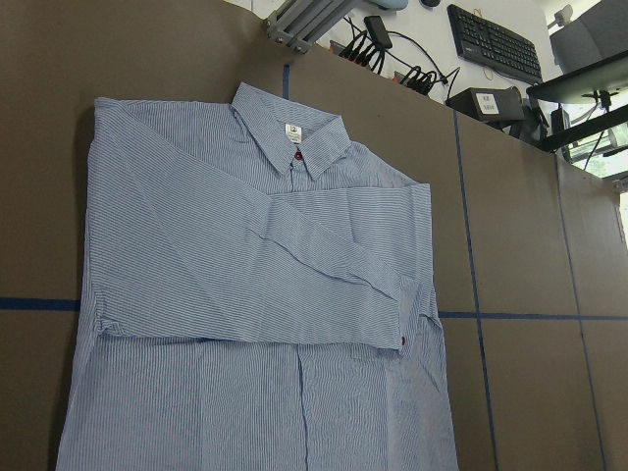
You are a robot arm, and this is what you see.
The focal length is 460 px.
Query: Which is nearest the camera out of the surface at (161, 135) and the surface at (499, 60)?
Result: surface at (161, 135)
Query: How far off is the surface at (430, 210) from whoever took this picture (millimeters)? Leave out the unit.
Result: 759
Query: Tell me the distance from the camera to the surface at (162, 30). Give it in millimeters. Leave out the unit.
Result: 534
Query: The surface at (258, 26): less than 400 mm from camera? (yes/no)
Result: no
